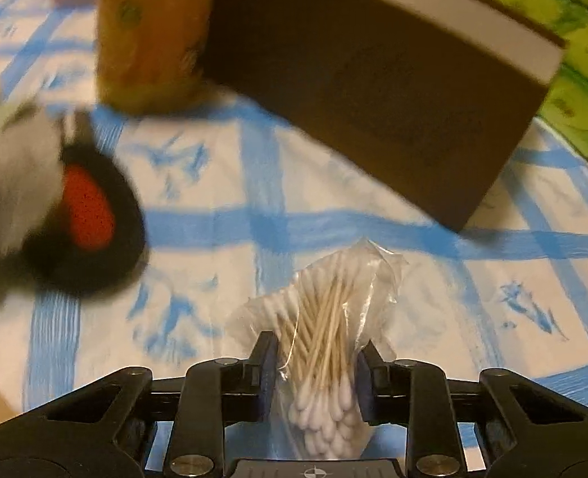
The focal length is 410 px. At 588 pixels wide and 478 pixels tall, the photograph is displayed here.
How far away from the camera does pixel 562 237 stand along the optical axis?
0.295 metres

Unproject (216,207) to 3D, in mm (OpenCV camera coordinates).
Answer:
(-44, -18, 237)

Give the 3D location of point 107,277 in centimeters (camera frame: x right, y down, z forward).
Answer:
(-8.7, 1.8, 18.2)

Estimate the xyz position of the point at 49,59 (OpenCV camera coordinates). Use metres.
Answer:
(-0.229, -0.165, 0.317)

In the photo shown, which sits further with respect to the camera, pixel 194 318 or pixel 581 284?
pixel 581 284

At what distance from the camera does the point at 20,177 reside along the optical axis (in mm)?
147

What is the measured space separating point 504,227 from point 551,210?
77 millimetres

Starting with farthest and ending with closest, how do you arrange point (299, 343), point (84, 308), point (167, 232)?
point (167, 232) > point (84, 308) > point (299, 343)

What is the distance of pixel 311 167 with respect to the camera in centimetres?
27.7

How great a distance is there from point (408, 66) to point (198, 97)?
0.552ft

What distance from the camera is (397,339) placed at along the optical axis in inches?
7.94

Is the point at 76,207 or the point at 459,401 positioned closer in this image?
the point at 459,401

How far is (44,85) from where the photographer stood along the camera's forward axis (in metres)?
0.290

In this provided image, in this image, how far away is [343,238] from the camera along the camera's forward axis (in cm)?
24.0

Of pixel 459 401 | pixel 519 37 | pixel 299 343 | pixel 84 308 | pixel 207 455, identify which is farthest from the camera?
pixel 519 37

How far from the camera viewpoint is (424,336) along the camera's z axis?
8.12 inches

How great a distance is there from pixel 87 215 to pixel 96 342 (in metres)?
0.065

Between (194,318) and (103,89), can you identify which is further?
(103,89)

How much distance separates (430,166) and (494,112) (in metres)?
0.057

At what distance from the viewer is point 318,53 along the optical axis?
0.255 metres

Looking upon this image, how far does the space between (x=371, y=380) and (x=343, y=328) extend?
0.130 feet

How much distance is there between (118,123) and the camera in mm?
275

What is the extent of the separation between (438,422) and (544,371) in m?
0.184
